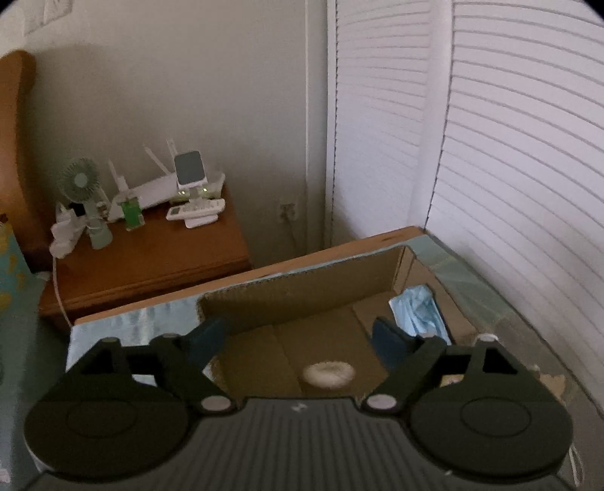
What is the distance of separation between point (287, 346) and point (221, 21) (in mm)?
784

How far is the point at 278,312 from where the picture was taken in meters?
0.286

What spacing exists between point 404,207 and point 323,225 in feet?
1.566

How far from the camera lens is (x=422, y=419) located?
0.051 metres

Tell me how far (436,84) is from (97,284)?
2.236 feet

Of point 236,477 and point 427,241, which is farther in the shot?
point 427,241

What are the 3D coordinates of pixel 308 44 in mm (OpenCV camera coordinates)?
(26, -599, 640)

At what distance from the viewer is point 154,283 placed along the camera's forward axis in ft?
1.467

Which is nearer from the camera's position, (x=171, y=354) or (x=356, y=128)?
(x=171, y=354)

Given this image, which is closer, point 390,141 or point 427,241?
point 427,241

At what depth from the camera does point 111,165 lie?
62.6 cm

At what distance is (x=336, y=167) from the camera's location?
0.834m

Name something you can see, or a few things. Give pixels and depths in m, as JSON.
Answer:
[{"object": "wooden nightstand", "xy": [151, 257], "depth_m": 0.496}, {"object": "white fluffy puff", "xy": [327, 374], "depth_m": 0.247}, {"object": "open box", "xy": [302, 298], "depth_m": 0.287}, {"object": "small fan", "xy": [81, 181], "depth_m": 0.456}, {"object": "router", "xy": [159, 191], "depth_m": 0.648}]

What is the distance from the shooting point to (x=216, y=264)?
0.483m

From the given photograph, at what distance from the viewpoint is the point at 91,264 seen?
0.480 meters

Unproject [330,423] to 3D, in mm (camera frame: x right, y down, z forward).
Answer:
(7, 37, 53)

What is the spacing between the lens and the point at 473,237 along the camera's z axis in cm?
37.3

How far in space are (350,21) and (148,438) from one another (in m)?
0.794
